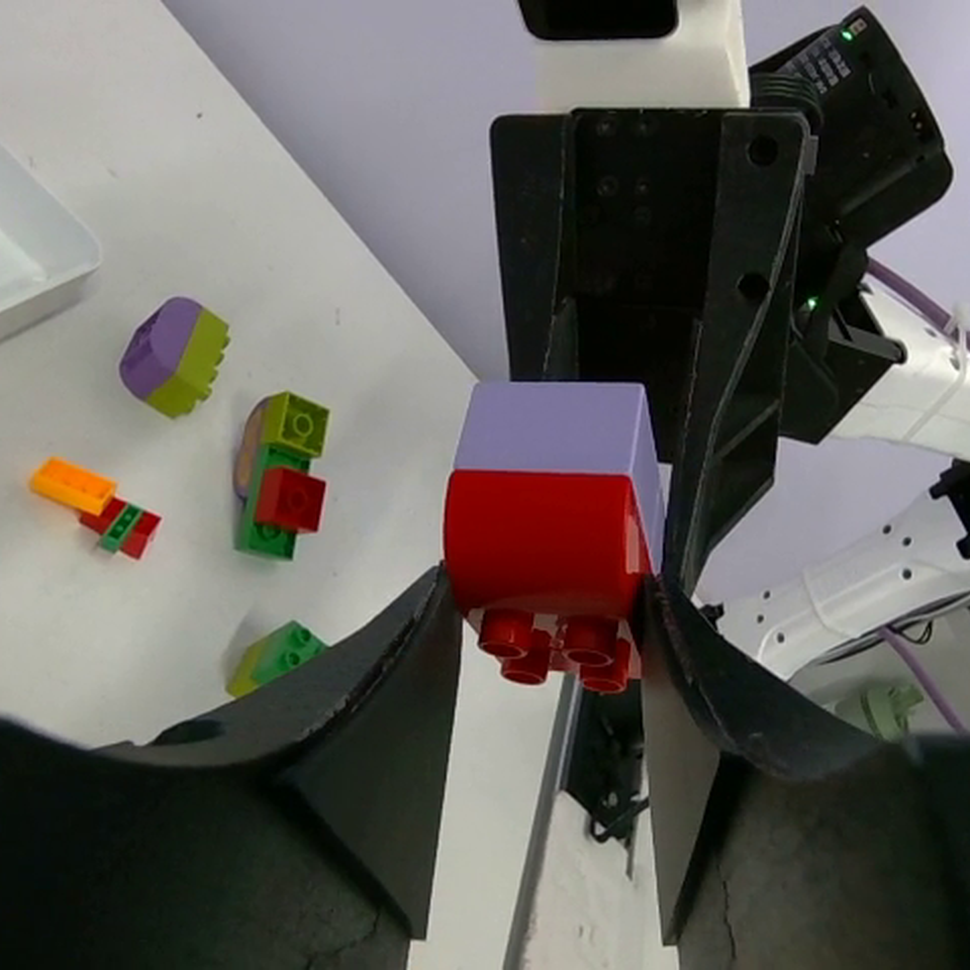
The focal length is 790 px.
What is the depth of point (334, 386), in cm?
59.7
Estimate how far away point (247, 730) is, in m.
0.073
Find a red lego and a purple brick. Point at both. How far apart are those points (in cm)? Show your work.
Red lego: pixel (289, 504), depth: about 44.9 cm
Purple brick: pixel (154, 352), depth: about 42.9 cm
Gap across the image: about 10.7 cm
Depth gap = 44.9 - 42.9 = 2.0 cm
Straight-line distance = sqrt(gap across the image^2 + depth gap^2) = sqrt(10.7^2 + 2.0^2) = 10.9 cm
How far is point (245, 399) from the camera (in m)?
0.515
